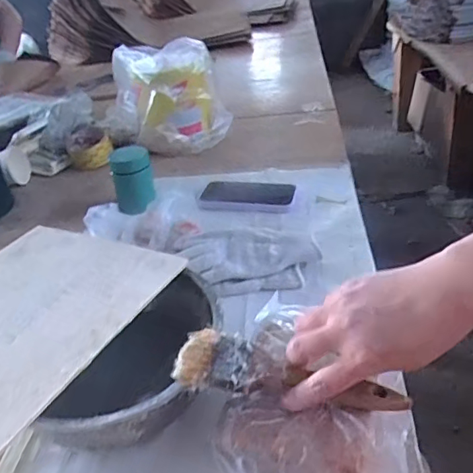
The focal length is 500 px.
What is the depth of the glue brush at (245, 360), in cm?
39.1
